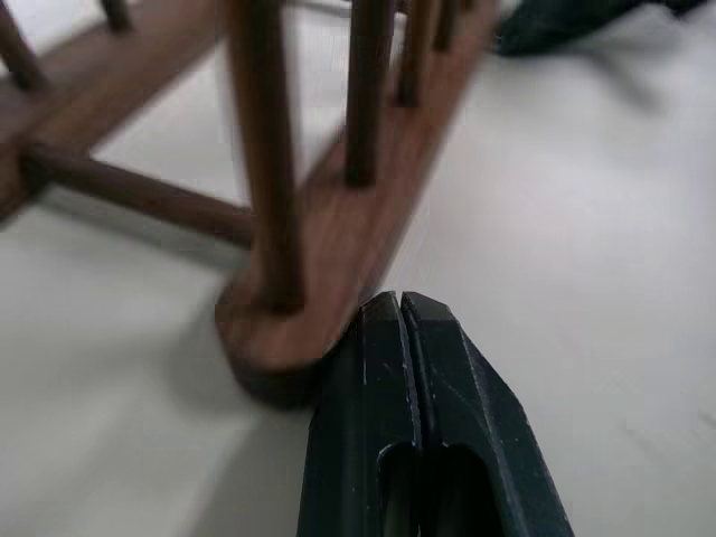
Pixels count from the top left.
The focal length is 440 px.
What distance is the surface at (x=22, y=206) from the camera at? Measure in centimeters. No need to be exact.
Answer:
12
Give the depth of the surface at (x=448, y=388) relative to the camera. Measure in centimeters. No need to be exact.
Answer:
6
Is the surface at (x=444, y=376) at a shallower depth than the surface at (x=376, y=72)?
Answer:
Yes.
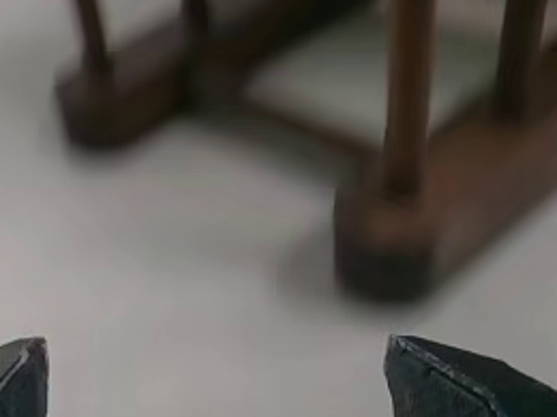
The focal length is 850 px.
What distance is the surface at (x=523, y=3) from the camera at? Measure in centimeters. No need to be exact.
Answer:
18
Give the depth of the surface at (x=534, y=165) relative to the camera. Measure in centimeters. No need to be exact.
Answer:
19
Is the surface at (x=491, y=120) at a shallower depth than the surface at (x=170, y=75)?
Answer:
Yes.
